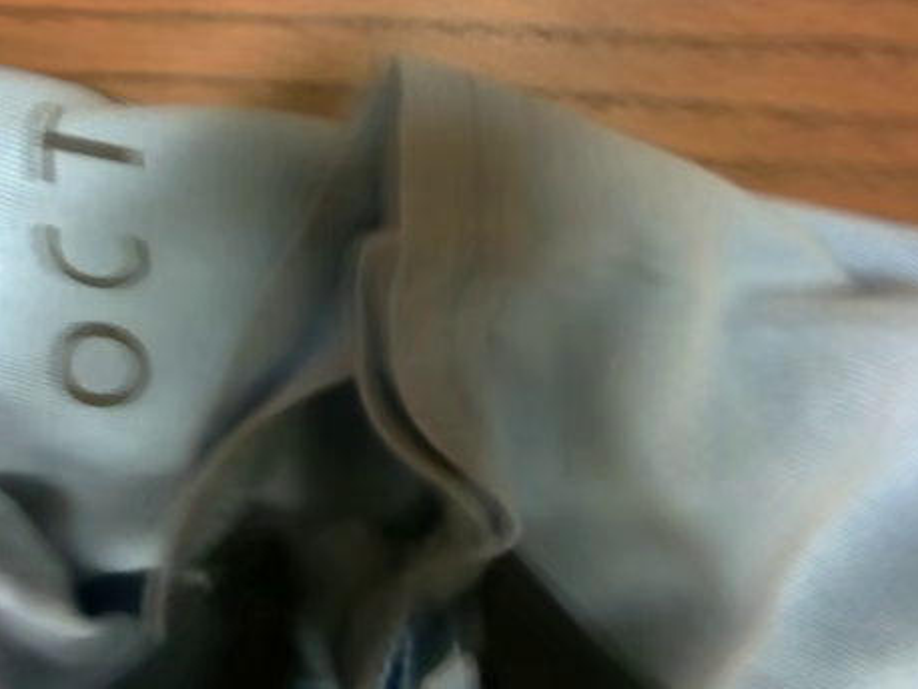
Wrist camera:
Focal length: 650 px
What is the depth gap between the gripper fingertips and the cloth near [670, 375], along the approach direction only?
14 mm

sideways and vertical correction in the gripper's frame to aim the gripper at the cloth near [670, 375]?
right 44 mm, up 24 mm

